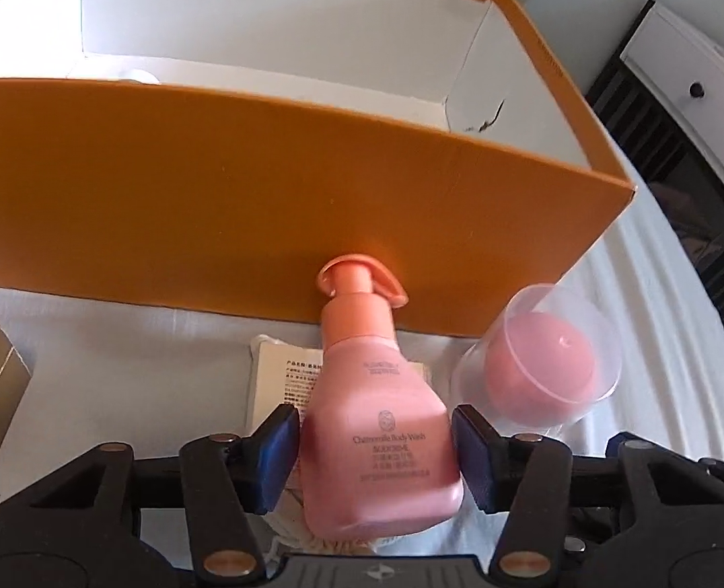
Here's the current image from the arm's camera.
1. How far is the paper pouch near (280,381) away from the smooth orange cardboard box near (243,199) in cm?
6.7 cm
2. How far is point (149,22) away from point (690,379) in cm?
44.8 cm
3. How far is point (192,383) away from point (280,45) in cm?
24.8 cm
